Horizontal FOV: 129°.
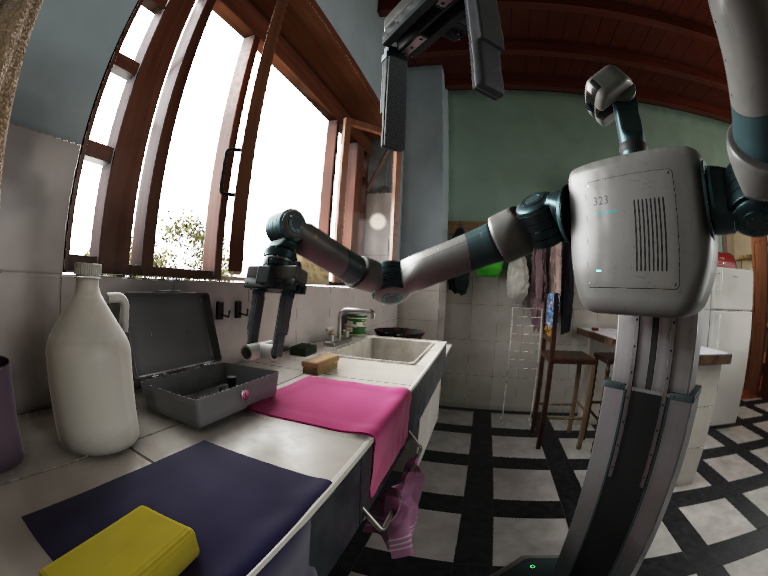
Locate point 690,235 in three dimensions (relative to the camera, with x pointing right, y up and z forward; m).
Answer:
(0.492, 0.084, 0.386)

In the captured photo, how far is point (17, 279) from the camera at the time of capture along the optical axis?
328mm

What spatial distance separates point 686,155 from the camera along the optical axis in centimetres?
37.9

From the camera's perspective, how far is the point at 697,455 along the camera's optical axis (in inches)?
49.16

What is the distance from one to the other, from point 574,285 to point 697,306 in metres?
2.774

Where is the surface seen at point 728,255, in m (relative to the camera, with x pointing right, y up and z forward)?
(3.245, 0.306, 2.021)

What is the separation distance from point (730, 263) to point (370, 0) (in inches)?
147.91

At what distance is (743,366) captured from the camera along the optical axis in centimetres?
176.0

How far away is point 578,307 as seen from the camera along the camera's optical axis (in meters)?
2.846

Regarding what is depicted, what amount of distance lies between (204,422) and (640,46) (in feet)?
11.922

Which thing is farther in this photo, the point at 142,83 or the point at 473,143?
the point at 473,143

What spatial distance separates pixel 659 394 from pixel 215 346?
3.374 feet

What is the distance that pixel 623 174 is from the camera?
1.585 ft

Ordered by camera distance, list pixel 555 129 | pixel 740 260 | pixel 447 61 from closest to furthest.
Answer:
1. pixel 447 61
2. pixel 555 129
3. pixel 740 260

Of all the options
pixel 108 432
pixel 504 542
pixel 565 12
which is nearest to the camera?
pixel 108 432

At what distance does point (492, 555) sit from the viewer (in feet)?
3.608

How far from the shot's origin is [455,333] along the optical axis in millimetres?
3176

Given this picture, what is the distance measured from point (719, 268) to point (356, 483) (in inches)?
128.08

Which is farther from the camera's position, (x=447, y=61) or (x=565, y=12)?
(x=447, y=61)

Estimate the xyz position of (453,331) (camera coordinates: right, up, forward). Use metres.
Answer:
(0.662, -0.414, 3.182)

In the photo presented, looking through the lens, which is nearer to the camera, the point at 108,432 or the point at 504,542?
the point at 108,432

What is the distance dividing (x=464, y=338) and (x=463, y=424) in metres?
0.826

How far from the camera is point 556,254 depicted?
9.083 ft
